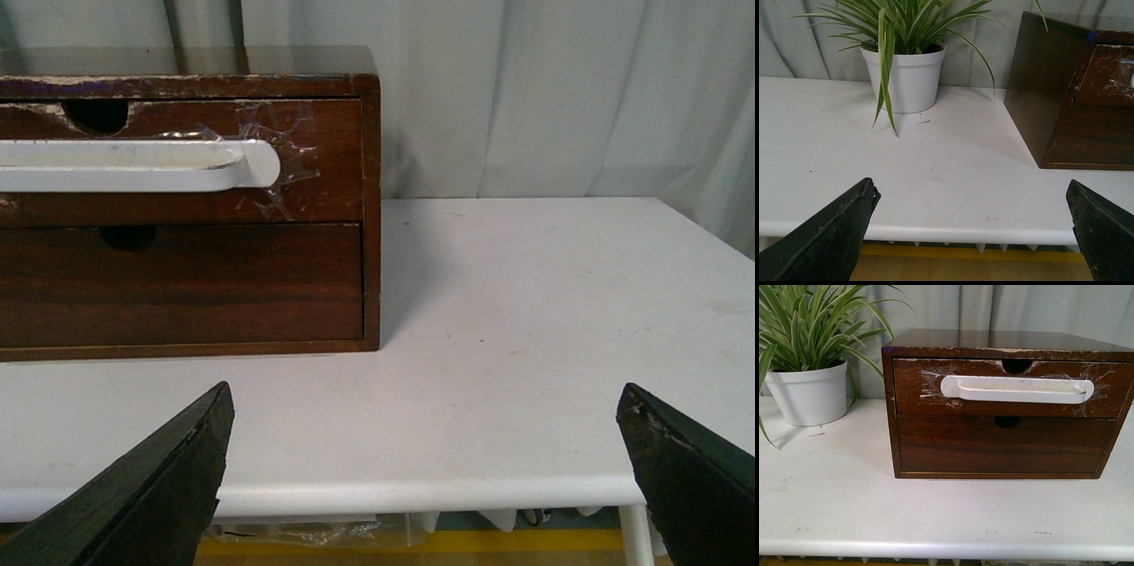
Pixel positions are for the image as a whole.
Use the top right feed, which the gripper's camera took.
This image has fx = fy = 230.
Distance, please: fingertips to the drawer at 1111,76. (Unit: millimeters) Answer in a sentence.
Distance from the claw tips to the drawer at 1111,76 is estimated at 309 mm.
